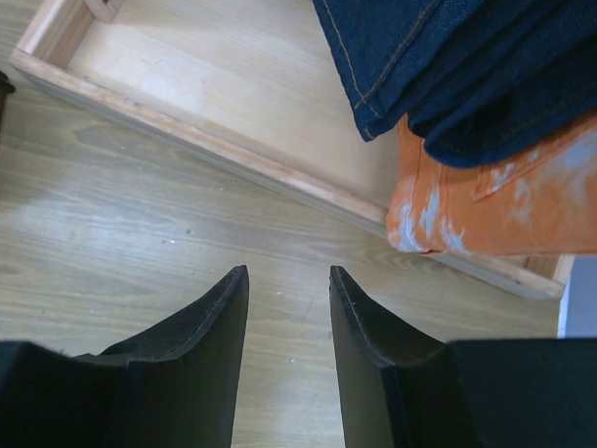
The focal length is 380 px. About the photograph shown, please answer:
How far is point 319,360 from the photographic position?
1.276 ft

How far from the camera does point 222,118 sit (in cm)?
41.2

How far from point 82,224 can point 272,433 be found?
28.4 cm

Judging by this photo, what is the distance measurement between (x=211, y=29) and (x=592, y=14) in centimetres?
39.2

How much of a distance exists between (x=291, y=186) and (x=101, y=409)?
0.320m

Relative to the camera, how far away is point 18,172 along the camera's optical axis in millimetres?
394

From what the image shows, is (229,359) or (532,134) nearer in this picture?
(229,359)

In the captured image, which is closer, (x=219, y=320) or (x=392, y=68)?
(x=219, y=320)

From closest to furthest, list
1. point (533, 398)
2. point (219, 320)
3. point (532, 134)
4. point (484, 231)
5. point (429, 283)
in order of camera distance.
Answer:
point (533, 398) → point (219, 320) → point (532, 134) → point (484, 231) → point (429, 283)

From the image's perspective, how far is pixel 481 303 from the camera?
409 millimetres

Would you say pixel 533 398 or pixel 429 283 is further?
pixel 429 283

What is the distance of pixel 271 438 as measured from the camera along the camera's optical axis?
0.375 meters

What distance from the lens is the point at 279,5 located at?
0.434 meters

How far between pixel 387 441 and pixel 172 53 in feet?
1.466

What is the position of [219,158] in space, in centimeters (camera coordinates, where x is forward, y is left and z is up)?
(37.1, 7.6, 6.3)

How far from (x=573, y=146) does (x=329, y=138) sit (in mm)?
279

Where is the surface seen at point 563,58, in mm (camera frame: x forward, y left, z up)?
(141, -100, 62)

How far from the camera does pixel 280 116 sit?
0.416 metres

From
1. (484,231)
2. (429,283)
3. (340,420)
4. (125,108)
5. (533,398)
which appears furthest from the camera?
(429,283)

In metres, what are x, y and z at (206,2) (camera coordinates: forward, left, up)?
(0.429, 0.103, 0.249)

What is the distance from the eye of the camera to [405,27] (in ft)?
0.508

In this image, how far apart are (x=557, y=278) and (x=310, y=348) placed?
0.251 metres

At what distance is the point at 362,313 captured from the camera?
0.095 meters
